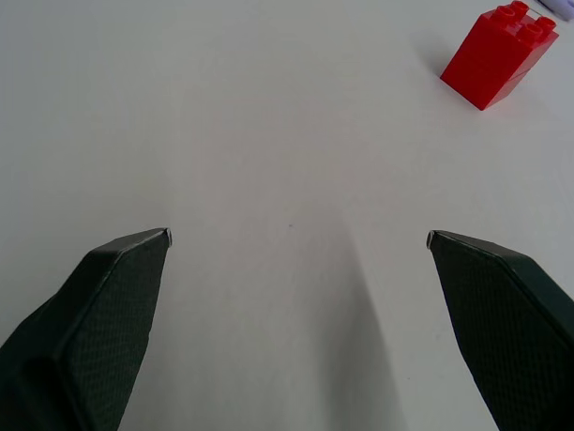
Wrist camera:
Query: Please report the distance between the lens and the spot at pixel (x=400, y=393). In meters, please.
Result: 0.108 meters
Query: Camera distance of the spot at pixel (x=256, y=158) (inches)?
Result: 5.9 inches
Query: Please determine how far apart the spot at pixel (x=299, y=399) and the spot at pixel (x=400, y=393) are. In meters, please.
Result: 0.030 meters
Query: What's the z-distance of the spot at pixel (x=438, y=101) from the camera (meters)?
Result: 0.195 meters
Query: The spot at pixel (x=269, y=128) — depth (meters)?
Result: 0.160 meters
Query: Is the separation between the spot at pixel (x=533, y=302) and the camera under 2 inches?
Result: Nope
